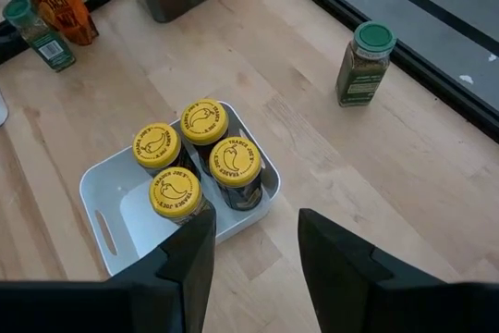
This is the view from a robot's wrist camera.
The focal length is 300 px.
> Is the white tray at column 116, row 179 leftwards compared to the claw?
Yes.
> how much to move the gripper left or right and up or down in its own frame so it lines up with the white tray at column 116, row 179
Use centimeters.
left: 15.1; down: 8.9
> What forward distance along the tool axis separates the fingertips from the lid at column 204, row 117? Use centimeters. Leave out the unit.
20.9
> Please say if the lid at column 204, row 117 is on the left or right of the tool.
left
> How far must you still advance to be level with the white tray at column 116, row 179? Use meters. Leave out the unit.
0.251
